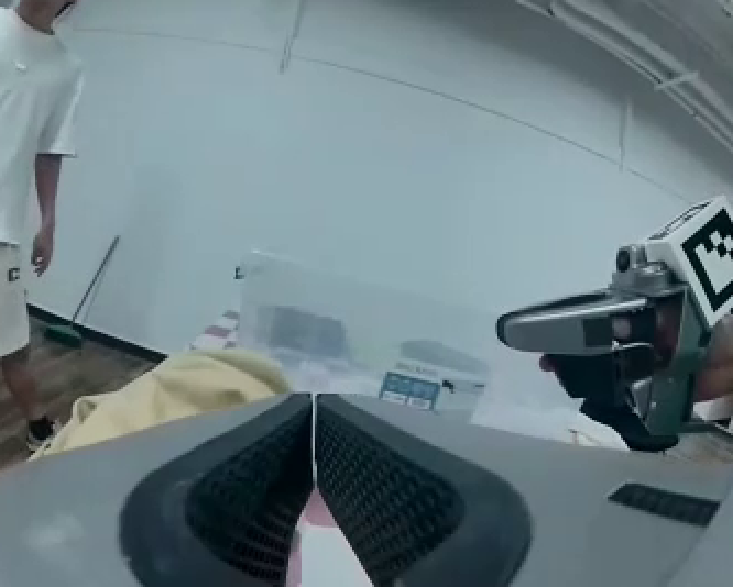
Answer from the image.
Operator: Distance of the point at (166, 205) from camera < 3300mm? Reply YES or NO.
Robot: YES
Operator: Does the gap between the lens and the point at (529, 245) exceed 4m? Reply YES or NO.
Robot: NO
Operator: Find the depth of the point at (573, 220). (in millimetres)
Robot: 2201mm
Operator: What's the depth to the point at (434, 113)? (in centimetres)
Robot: 189.9cm
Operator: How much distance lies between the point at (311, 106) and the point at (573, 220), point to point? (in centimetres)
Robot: 195.5cm
